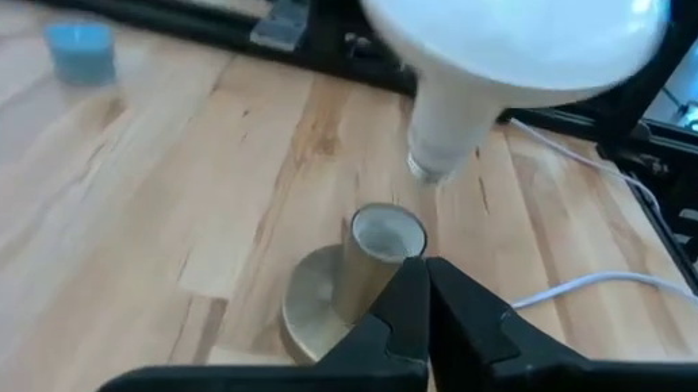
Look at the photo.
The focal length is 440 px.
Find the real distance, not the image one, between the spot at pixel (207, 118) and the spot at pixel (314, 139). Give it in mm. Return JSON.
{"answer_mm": 96}

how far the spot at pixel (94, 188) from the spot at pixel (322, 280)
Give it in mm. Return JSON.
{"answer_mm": 175}

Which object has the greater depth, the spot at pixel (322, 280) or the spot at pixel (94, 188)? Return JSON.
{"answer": "spot at pixel (94, 188)"}

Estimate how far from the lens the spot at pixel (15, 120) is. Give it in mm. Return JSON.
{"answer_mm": 352}

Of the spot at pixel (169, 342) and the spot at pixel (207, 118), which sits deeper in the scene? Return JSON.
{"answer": "spot at pixel (207, 118)"}

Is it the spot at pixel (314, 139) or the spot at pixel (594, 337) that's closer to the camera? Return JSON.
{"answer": "spot at pixel (594, 337)"}

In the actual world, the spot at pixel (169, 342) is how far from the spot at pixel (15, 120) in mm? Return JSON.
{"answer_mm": 235}

